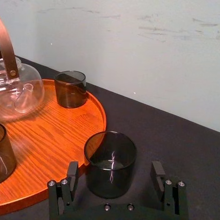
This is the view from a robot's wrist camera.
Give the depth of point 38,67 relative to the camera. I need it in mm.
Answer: 579 mm
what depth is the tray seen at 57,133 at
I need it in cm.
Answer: 31.5 cm
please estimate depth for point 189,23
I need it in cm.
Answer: 30.9 cm
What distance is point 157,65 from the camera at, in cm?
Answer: 37.3 cm
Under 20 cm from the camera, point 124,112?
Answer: no
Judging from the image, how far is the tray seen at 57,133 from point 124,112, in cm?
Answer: 14.8 cm
